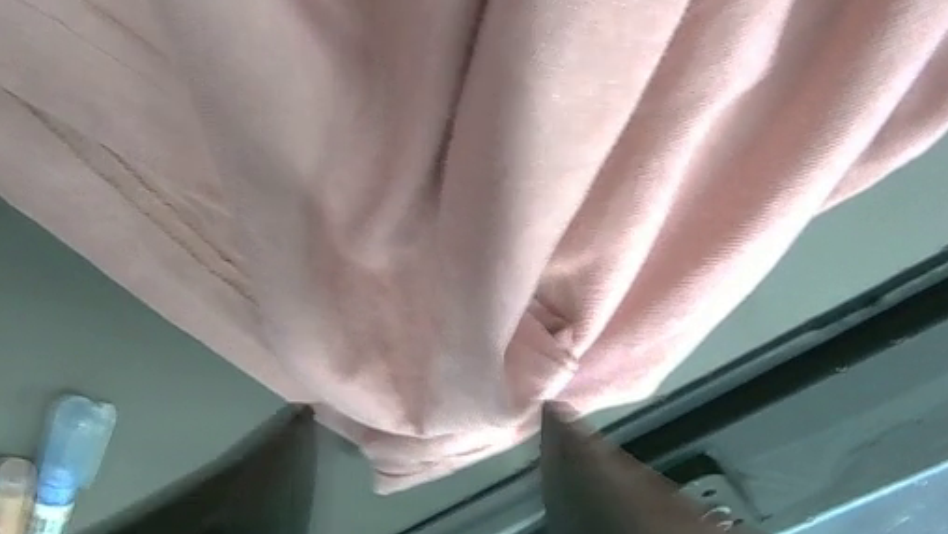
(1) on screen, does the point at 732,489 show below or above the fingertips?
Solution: below
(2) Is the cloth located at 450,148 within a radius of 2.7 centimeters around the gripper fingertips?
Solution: no
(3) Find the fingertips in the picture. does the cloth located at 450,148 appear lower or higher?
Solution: higher
